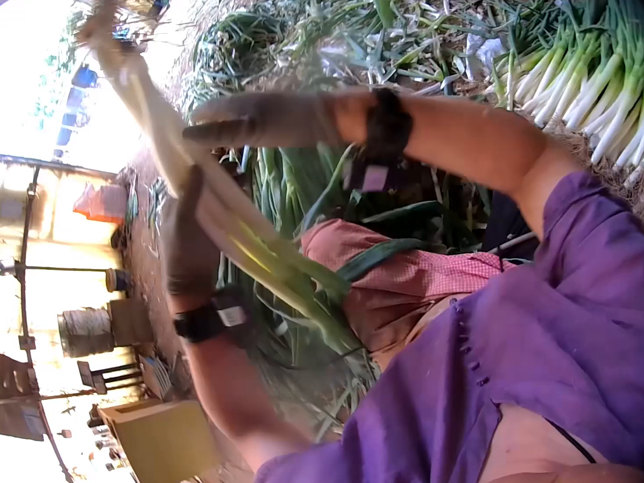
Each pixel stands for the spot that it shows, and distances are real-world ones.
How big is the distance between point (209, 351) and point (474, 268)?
1.524 ft

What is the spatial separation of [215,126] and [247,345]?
22.5cm

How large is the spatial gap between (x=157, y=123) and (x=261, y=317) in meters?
0.558

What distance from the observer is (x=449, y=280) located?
46.3cm

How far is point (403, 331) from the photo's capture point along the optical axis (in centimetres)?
49.0

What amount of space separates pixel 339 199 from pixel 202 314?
1.683ft

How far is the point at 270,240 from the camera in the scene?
33.5cm

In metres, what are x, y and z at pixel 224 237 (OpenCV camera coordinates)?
(-0.113, -0.005, 0.303)

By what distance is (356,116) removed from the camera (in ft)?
0.685

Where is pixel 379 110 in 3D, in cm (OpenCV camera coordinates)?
(4.7, -10.7, 20.0)

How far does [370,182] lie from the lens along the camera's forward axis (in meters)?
0.248

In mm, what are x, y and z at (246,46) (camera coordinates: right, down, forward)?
(-594, -1581, 1704)

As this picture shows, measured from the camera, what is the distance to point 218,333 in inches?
10.58

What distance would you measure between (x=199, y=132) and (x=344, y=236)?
36.8cm

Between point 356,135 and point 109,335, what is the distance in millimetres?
2942

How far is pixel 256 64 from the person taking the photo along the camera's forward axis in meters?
1.703

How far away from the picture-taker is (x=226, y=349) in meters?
0.270

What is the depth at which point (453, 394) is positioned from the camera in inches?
7.64
